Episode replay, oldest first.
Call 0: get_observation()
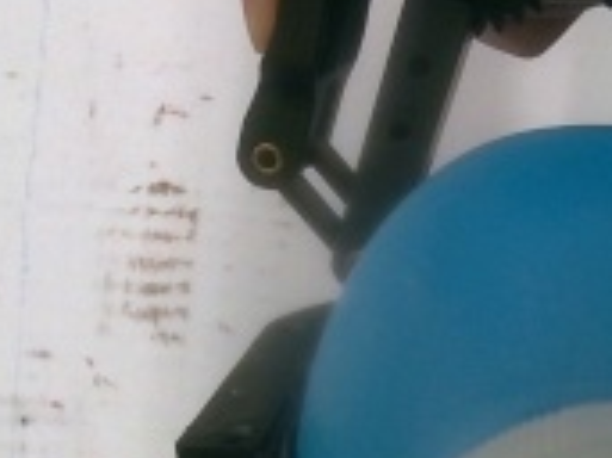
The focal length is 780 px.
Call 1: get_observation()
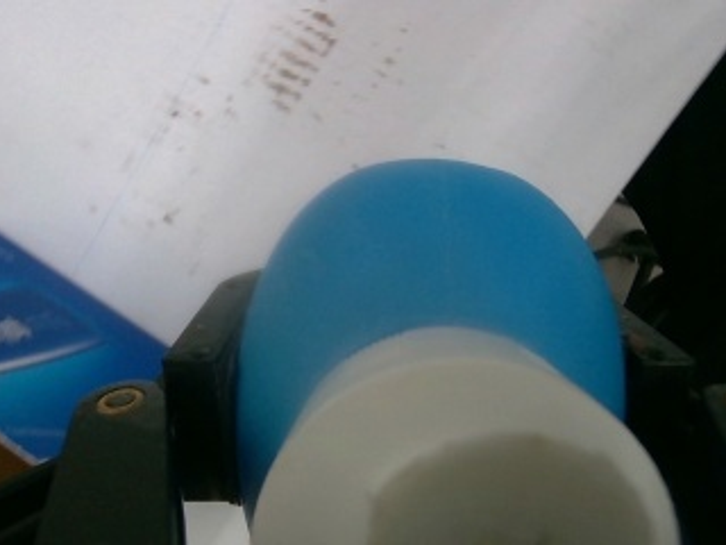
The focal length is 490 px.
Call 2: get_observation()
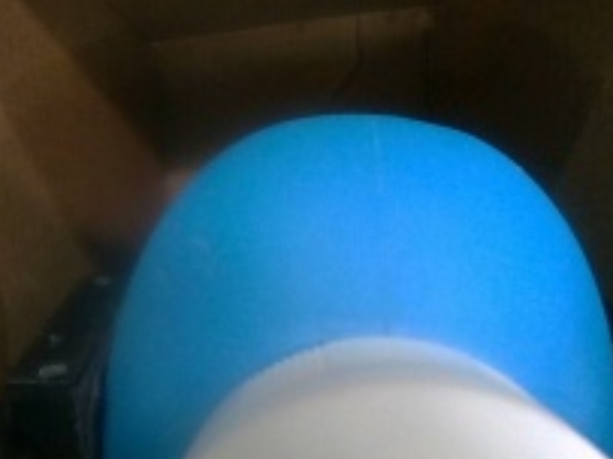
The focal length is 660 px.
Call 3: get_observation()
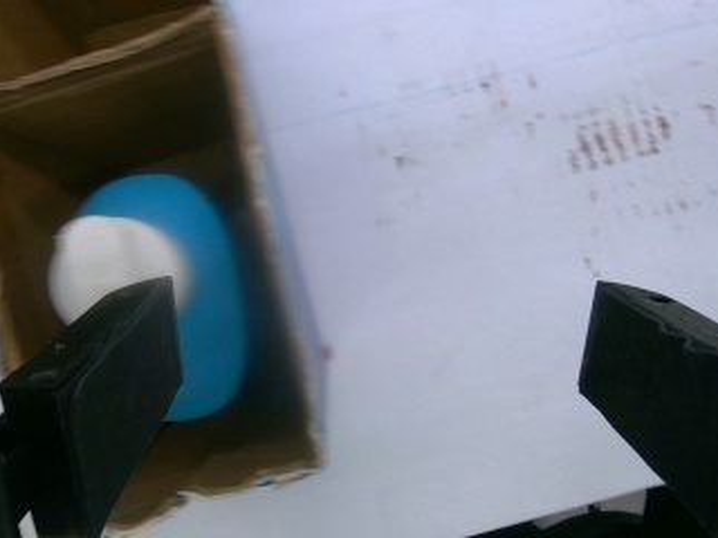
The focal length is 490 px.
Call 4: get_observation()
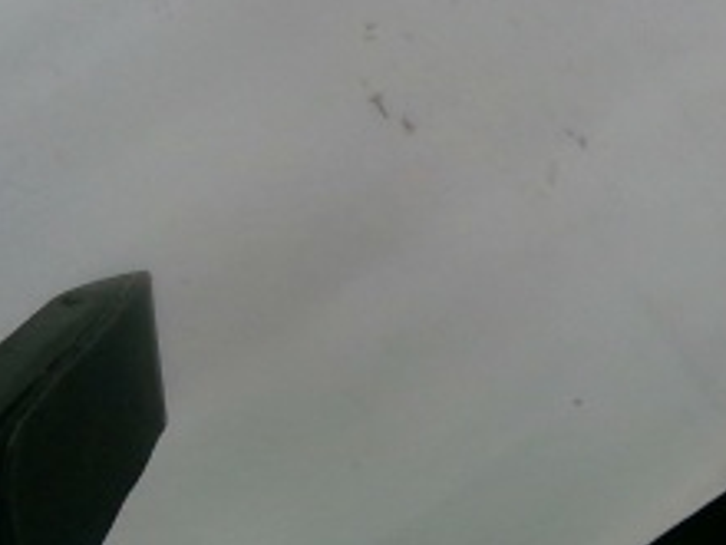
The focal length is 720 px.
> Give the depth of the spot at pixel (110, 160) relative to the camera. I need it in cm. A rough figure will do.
20cm, roughly.
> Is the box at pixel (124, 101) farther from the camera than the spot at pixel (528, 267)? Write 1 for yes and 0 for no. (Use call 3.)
0
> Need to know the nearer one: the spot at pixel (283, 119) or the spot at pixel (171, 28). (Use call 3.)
The spot at pixel (171, 28) is in front.
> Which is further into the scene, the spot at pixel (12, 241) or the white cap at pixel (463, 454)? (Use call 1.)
The spot at pixel (12, 241) is deeper.
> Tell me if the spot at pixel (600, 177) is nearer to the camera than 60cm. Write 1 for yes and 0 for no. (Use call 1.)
1
